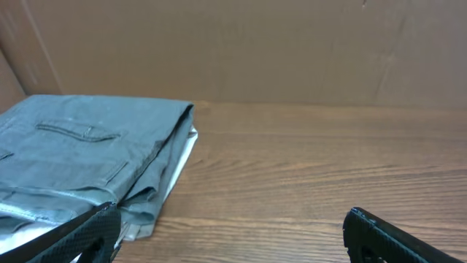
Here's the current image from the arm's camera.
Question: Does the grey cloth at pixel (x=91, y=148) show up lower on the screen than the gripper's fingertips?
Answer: No.

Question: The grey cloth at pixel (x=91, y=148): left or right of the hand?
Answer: I'd say left.

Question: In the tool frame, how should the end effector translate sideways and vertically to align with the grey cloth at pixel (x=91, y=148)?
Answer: Shift 18.4 cm to the left and 8.0 cm down.

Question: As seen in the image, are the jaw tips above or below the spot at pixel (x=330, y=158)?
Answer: In the image, the jaw tips are below the spot at pixel (x=330, y=158).

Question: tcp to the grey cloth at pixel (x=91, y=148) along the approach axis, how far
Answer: 19.2 cm along the approach axis.

